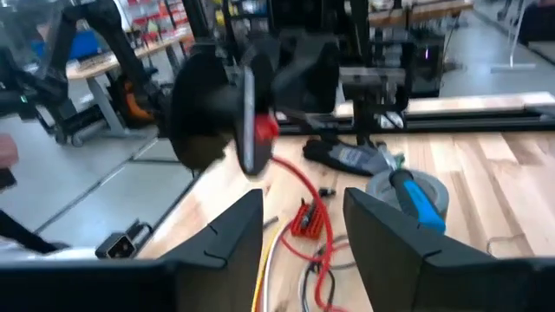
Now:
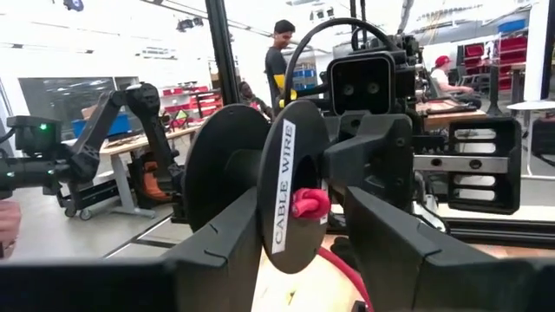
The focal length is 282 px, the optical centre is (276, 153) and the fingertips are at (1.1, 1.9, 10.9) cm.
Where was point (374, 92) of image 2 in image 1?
[309, 9]
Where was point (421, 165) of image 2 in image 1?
[347, 80]
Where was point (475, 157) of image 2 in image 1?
[388, 69]
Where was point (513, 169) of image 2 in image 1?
[408, 80]
